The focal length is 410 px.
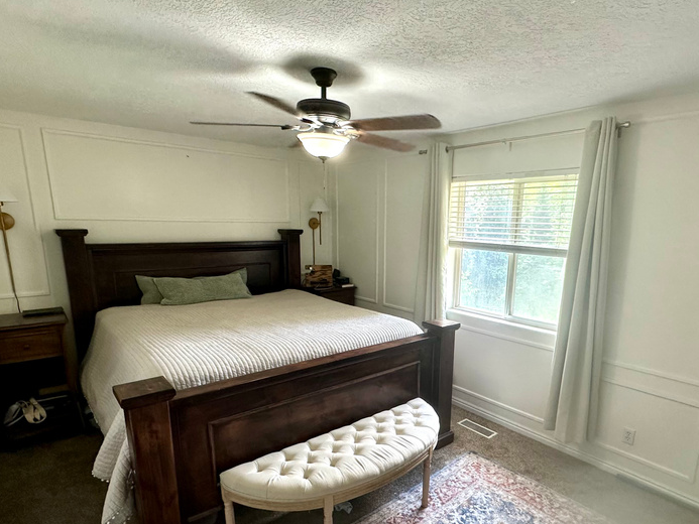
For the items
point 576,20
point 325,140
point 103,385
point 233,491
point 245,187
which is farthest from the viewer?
point 245,187

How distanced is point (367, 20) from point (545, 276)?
207 centimetres

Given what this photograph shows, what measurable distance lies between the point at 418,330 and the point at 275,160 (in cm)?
258

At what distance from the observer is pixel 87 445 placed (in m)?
2.95

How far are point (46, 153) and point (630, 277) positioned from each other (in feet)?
13.7

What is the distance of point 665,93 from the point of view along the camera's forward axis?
84.4 inches

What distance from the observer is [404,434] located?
205cm

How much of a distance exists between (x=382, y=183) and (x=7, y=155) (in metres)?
2.84

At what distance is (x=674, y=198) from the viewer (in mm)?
2158

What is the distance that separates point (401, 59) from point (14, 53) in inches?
68.0

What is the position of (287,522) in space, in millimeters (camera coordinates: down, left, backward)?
(1403, 322, -2096)

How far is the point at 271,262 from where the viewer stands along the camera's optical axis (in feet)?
14.4

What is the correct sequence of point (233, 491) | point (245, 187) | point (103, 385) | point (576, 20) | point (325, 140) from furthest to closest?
point (245, 187)
point (103, 385)
point (325, 140)
point (233, 491)
point (576, 20)

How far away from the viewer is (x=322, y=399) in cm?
220

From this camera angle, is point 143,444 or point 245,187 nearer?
point 143,444

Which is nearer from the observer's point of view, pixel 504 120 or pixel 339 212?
pixel 504 120

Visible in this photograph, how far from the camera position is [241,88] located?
8.11 feet

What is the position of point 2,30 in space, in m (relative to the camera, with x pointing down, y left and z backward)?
(-0.87, 1.32, -1.89)

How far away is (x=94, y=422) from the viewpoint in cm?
318

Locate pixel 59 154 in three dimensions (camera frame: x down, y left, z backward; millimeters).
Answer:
(-769, 2153, -3508)

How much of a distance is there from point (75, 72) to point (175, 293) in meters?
1.72

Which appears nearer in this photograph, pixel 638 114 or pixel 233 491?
pixel 233 491

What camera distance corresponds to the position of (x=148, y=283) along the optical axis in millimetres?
3657
